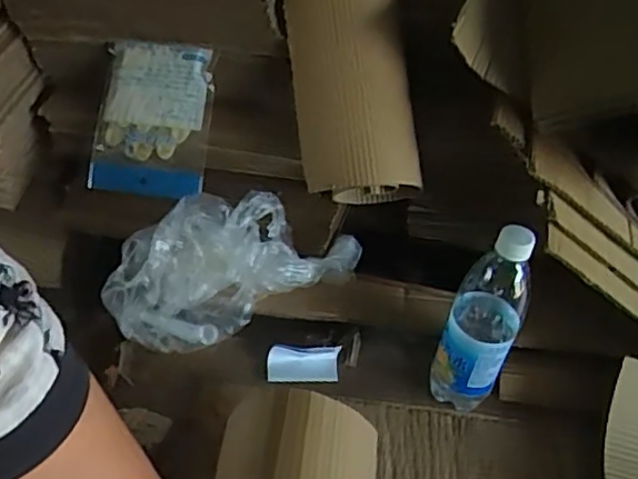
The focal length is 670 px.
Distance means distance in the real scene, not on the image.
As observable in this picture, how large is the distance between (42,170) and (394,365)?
487 mm

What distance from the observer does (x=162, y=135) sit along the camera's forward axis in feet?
2.473

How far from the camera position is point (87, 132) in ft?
2.579

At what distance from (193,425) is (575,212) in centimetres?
45.6

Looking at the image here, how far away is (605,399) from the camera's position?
2.344ft

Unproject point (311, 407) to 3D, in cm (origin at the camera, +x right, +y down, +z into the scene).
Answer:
(-0.6, 14.9, 59.6)

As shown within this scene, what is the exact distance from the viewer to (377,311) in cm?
76.8

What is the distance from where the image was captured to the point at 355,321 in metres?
0.769

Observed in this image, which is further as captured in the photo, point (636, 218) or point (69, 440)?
point (636, 218)

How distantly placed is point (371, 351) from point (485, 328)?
13.7 cm

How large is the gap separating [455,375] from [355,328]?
0.435 feet

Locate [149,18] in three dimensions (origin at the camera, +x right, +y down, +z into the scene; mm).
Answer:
(-198, -258, 774)

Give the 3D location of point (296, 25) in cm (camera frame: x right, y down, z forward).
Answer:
(-2.8, -26.1, 80.4)

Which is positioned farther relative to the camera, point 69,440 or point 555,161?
point 555,161

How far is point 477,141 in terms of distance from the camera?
0.783m

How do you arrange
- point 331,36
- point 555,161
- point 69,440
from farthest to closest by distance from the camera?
1. point 331,36
2. point 555,161
3. point 69,440

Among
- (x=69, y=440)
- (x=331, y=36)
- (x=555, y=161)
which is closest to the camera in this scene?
(x=69, y=440)

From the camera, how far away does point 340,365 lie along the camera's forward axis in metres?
0.748

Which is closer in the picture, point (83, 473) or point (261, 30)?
point (83, 473)

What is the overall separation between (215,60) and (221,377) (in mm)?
359

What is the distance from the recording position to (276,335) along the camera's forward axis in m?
0.755

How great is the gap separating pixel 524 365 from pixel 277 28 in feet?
1.520

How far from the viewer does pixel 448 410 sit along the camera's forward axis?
720 millimetres
